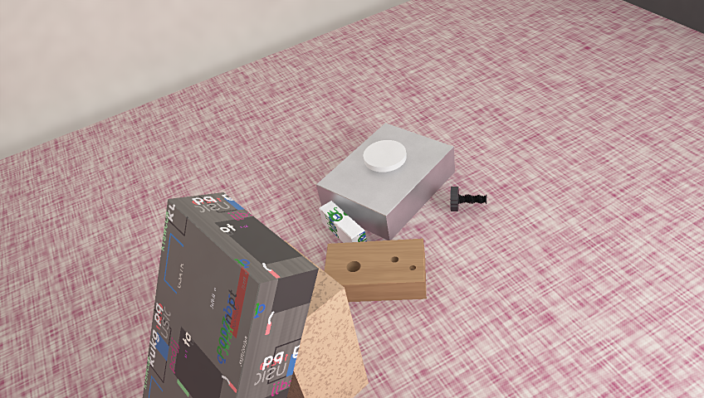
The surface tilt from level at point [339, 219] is 1 degree.
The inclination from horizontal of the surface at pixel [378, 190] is 0 degrees.
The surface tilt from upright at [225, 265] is 29 degrees.
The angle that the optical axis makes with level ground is 42 degrees.
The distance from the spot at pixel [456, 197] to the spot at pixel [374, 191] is 8 cm.
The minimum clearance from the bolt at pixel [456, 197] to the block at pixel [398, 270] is 5 cm.
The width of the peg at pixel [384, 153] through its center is 4 cm.
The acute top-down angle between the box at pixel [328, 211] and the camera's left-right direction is 55 degrees.
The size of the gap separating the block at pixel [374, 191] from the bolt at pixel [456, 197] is 2 cm.
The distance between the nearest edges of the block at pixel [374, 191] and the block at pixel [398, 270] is 2 cm.
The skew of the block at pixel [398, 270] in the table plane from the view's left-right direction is 4 degrees.
